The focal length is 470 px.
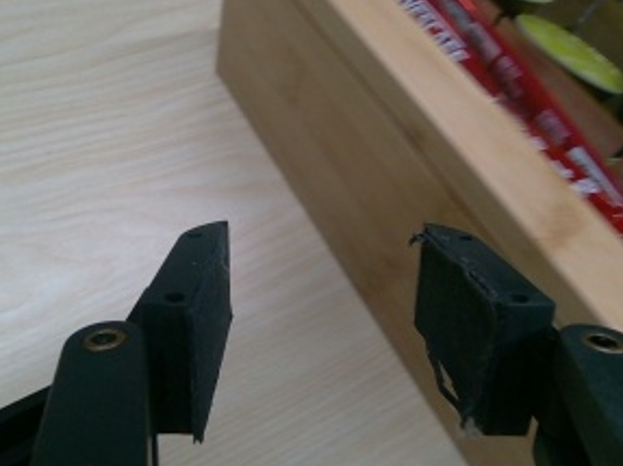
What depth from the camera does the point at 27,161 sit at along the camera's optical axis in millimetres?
192

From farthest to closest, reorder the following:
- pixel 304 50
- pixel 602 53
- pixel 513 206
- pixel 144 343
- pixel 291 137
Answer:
1. pixel 602 53
2. pixel 291 137
3. pixel 304 50
4. pixel 513 206
5. pixel 144 343

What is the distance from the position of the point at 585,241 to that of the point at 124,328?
0.108 metres

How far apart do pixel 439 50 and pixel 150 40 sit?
0.166 meters

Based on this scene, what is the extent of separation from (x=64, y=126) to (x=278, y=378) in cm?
14.5

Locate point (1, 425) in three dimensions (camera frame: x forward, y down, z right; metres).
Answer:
(0.060, 0.026, -0.042)

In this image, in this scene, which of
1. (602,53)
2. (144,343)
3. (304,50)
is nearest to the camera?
(144,343)

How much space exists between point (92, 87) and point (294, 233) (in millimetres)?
120

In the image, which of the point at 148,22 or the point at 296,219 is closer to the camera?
the point at 296,219

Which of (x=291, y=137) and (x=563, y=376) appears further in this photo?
(x=291, y=137)

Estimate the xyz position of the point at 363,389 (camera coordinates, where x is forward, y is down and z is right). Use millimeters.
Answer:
(176, 58, 19)

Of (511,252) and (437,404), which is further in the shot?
(437,404)

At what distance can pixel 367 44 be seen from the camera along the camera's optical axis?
0.142m

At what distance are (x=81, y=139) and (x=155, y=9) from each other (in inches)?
4.01

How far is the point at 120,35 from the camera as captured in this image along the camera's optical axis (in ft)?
0.795

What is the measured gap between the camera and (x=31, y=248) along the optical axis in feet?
0.567

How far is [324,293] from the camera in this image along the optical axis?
0.631 feet

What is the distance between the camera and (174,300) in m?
0.076

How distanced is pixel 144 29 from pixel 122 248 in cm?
13.5

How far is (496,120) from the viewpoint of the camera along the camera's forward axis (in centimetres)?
13.5

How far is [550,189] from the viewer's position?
12.5 cm

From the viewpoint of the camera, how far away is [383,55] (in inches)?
5.51

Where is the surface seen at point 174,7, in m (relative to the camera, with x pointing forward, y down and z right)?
(0.264, -0.128, -0.078)
